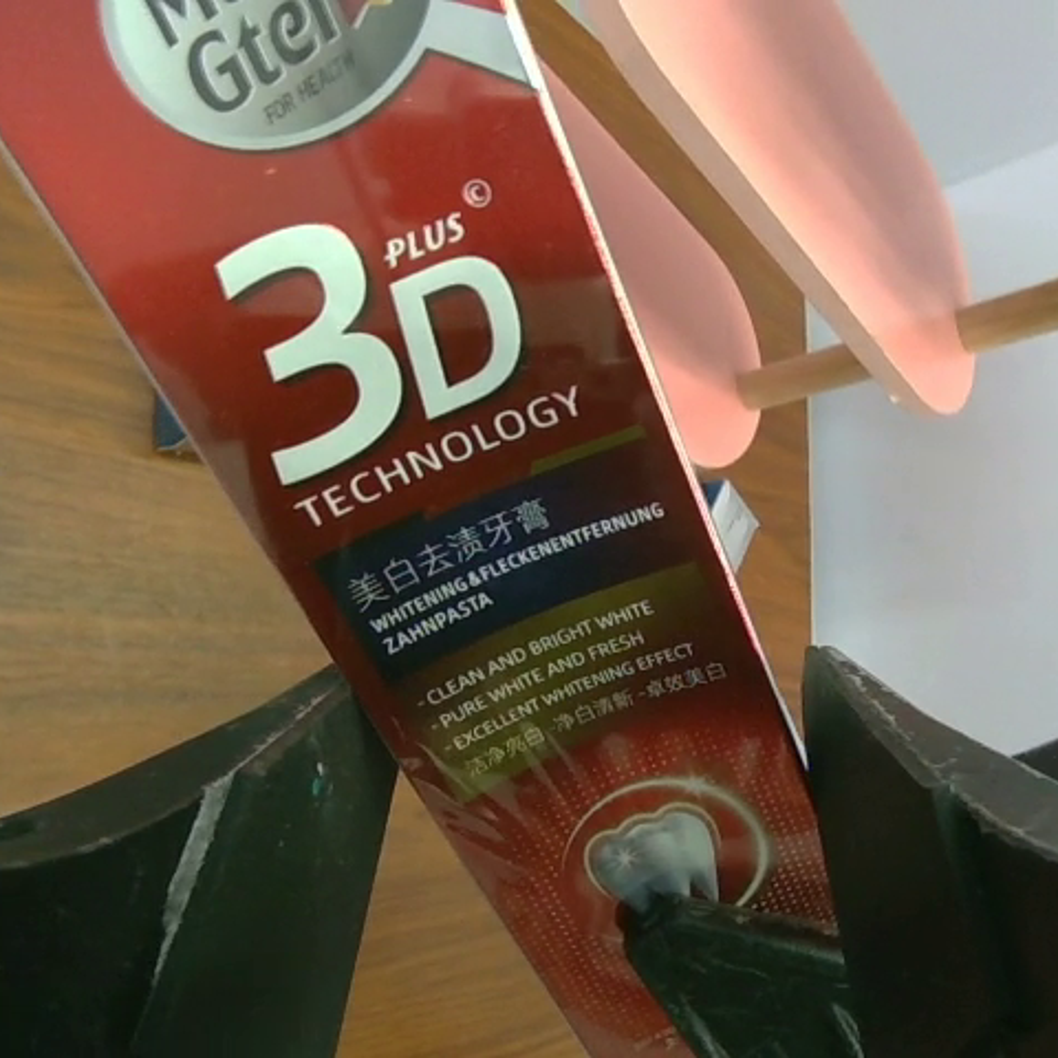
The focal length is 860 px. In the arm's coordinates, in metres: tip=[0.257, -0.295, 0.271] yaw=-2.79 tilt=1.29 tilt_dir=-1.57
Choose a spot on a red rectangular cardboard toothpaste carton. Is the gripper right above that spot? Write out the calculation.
Red rectangular cardboard toothpaste carton: at (316, 199)
Going straight down, the gripper lands at: (69, 731)
Error right in the picture ≈ -0.072 m (as if seen from straight overhead; perspective puts the point's pixel right of the landing spot)
Error up in the picture ≈ 0.045 m
Picture right, in the arm's axes = (cos(yaw), sin(yaw)) = (cos(-2.79), sin(-2.79)) = (-0.939, -0.344)
Picture up, in the arm's axes = (-sin(yaw), cos(yaw)) = (0.344, -0.939)
Move = error right × picture right + error up × picture up = -0.072 × (-0.939, -0.344) + 0.045 × (0.344, -0.939) = (0.083, -0.017) m
Goal = tip + move = (0.257, -0.295) + (0.083, -0.017) = (0.340, -0.312) m
Length of the move = √(0.083² + (-0.017)²) = 0.085 m
Lined up (within 0.02 m)? 0.085 ≥ 0.02, so no
